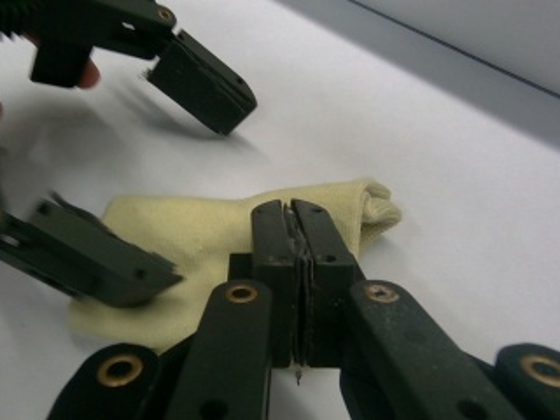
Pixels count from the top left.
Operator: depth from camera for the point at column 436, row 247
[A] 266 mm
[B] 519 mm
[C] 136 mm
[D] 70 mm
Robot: C
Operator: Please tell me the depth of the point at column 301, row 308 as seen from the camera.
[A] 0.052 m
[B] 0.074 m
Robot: B
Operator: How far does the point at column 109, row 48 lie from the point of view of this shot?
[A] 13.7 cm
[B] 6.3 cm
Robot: A
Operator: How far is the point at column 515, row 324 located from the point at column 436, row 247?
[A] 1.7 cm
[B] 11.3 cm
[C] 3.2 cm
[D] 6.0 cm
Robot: C
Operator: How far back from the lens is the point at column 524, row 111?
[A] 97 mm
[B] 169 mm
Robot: B
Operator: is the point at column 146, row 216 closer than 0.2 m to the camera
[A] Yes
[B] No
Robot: A
